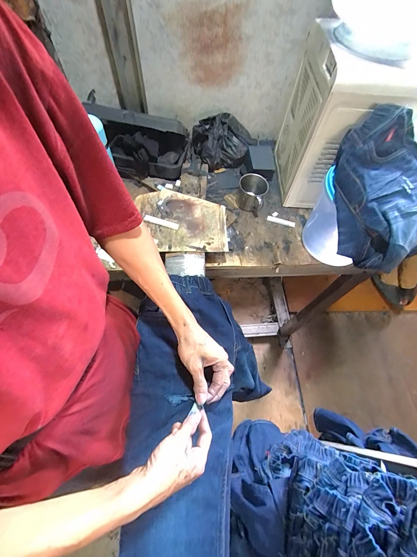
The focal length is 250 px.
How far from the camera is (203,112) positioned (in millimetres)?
881

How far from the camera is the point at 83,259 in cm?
31.7

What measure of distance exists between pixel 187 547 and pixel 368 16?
94.6 centimetres

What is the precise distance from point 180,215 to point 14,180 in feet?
1.560

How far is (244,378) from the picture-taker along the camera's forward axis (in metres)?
0.621

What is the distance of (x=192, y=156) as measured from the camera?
0.818 meters

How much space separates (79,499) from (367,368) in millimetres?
1626

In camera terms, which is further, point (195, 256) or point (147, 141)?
point (147, 141)

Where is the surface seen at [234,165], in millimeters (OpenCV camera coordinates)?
(83, -370, 828)

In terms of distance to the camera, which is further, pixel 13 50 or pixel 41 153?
pixel 41 153

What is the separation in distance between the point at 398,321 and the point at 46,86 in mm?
1923

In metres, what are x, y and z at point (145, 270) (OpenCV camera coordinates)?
(-0.106, -0.013, 0.429)

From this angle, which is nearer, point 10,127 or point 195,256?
point 10,127

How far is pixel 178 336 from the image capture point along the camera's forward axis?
1.444 ft

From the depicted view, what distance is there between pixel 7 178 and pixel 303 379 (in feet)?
4.838

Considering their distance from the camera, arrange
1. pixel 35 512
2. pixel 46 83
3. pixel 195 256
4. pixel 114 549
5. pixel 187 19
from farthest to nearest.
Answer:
pixel 114 549 → pixel 187 19 → pixel 195 256 → pixel 35 512 → pixel 46 83

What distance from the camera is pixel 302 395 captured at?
1342mm

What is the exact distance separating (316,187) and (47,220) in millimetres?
701

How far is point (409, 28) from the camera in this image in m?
0.481

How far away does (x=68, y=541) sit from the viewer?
26.0 cm

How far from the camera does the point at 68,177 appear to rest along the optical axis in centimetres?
28.6

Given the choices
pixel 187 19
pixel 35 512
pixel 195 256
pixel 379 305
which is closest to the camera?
pixel 35 512

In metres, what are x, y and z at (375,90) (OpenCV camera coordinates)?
(0.329, -0.370, 0.499)
